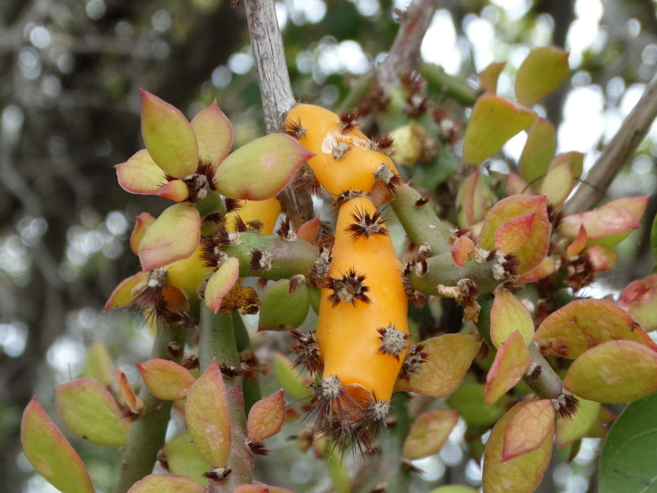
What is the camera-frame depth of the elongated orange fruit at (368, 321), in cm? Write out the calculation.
Opposite edges: (365, 195), (360, 445)
Physical size parallel to the image plane ≈ 5.7 cm
Size in pixels = √((365 − 360)² + (445 − 195)²) = 250 px
Focal length ≈ 1170 px
Distance = focal length × physical size / size in pixels = 1170 × 5.7 / 250 = 26.7 cm
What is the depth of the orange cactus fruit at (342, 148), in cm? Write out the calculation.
Opposite edges: (293, 107), (381, 204)
Physical size parallel to the image plane ≈ 3.3 cm
Size in pixels = √((381 − 293)² + (204 − 107)²) = 131 px
Distance = focal length × physical size / size in pixels = 1170 × 3.3 / 131 = 29.5 cm
